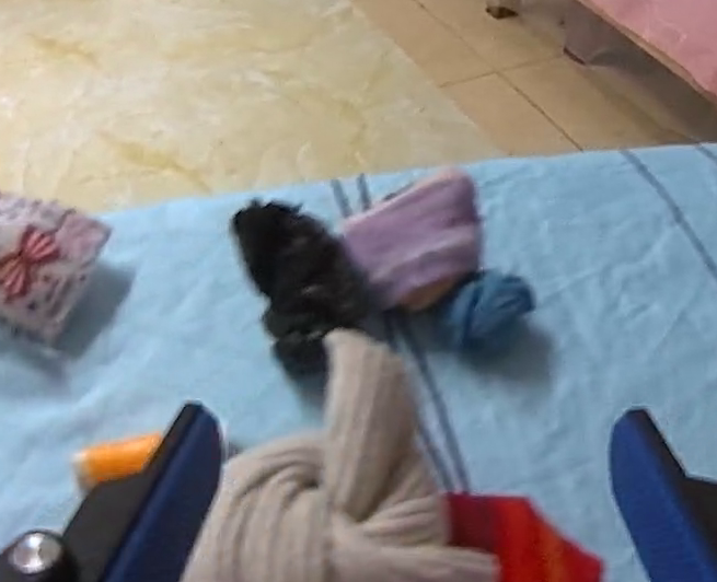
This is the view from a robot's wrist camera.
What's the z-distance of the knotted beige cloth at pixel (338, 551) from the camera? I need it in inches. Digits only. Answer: 5.8
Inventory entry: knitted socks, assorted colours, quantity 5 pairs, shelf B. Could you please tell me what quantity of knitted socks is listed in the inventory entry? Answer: 5 pairs
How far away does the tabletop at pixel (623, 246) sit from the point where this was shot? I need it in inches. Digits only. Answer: 12.2
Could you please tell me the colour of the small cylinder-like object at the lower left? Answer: Orange
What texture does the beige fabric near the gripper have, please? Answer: Ribbed
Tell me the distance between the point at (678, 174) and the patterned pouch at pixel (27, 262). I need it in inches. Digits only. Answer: 13.0
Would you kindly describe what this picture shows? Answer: Between two gripper jaws, several bundled fabric items, a small box-like item and an orange object lie on a covered surface, with a floor beyond it.
